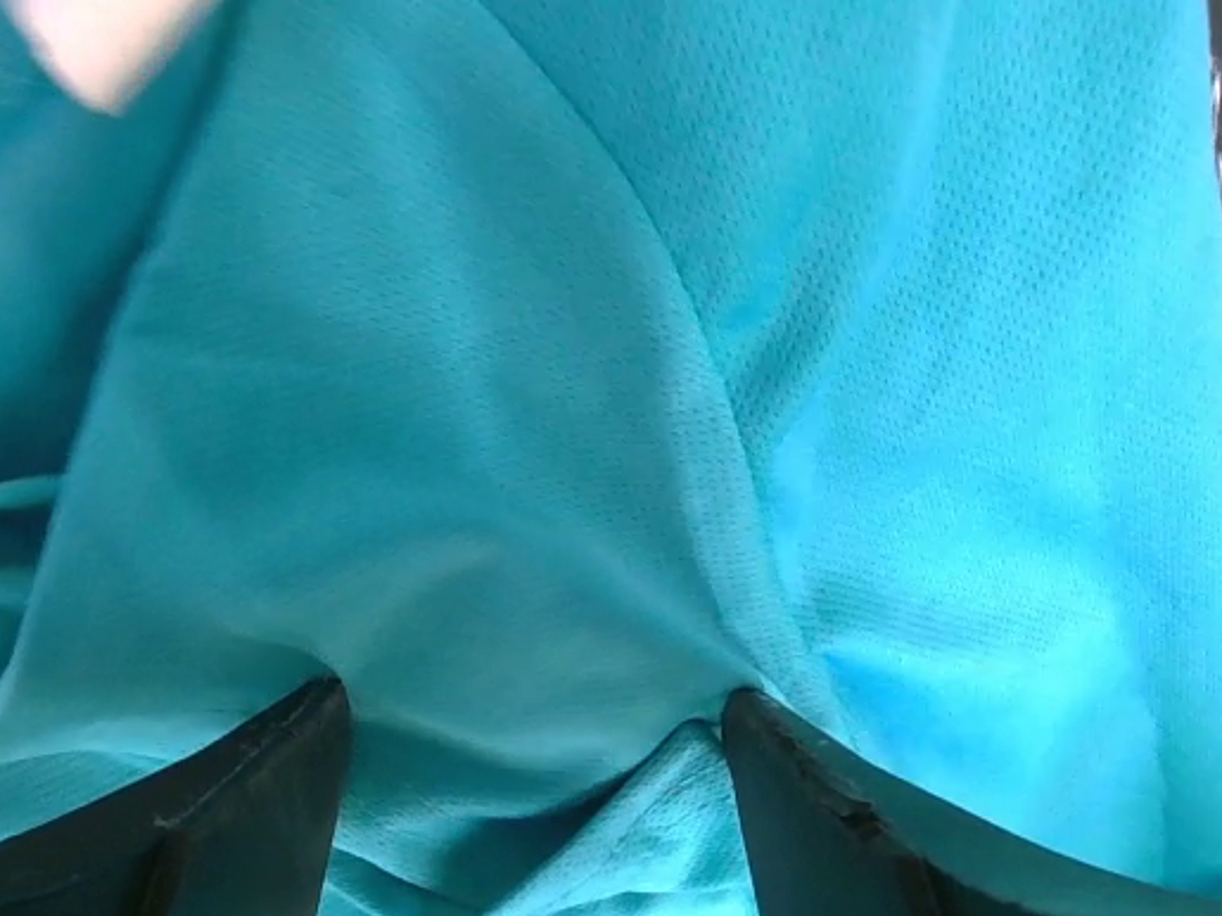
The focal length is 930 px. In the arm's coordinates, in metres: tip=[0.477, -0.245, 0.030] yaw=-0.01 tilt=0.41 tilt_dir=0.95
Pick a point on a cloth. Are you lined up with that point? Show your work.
Cloth: pixel (558, 373)
Where the gripper would land: (537, 697)
Gap right in the picture: about 0.001 m
Gap up in the picture: about 0.053 m
Picture right, in the arm's axes = (cos(yaw), sin(yaw)) = (cos(-0.01), sin(-0.01)) = (1.000, -0.010)
Picture up, in the arm's axes = (-sin(yaw), cos(yaw)) = (0.010, 1.000)
Move = gap right * picture right + gap up * picture up = 0.001 * (1.000, -0.010) + 0.053 * (0.010, 1.000) = (0.002, 0.053) m
New position = tip + move = (0.477, -0.245) + (0.002, 0.053) = (0.479, -0.192) m
Length of the move = sqrt(0.002^2 + 0.053^2) = 0.053 m
Lined up (within 0.02 m)? 0.053 >= 0.02, so no
